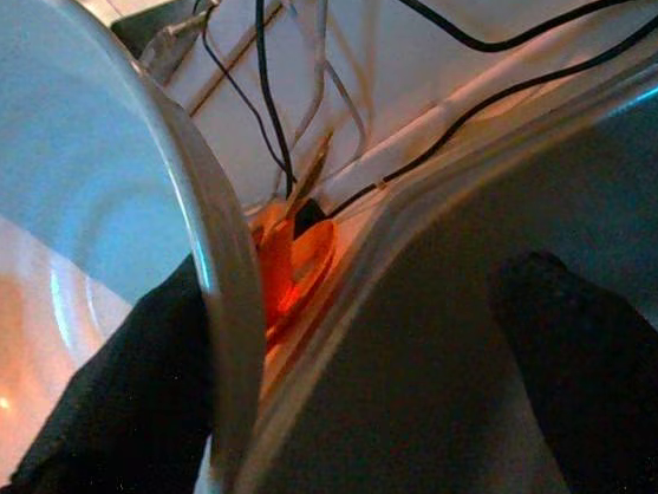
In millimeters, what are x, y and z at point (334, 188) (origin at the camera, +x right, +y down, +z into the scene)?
(7, -67, 541)

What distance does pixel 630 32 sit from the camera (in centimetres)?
31.3

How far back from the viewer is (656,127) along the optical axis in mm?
271

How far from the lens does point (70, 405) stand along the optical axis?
0.061 meters

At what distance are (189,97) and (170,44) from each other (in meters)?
0.080

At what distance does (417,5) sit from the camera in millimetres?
308

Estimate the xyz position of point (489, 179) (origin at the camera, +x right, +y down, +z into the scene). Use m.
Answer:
(0.115, -0.049, 0.337)

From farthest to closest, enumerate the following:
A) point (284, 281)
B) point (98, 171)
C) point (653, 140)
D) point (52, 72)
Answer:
point (284, 281) > point (653, 140) > point (98, 171) > point (52, 72)

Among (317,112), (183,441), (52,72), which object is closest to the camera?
(183,441)

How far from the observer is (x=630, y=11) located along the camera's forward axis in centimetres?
30.9

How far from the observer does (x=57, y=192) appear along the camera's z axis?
0.155m

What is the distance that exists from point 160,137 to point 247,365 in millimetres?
40

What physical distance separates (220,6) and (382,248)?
0.904 ft

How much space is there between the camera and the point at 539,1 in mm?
339

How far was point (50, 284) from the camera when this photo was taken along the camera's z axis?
0.546ft

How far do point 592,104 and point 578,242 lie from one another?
94 mm

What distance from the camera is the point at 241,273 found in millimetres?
81

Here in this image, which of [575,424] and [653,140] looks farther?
[653,140]

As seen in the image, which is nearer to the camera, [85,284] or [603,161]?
[85,284]

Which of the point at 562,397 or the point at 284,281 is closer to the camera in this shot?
the point at 562,397

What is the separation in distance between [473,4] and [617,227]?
19.8 cm

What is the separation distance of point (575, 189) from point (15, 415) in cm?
32.4

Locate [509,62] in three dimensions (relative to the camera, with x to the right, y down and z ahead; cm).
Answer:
(14.6, -14.9, 37.6)
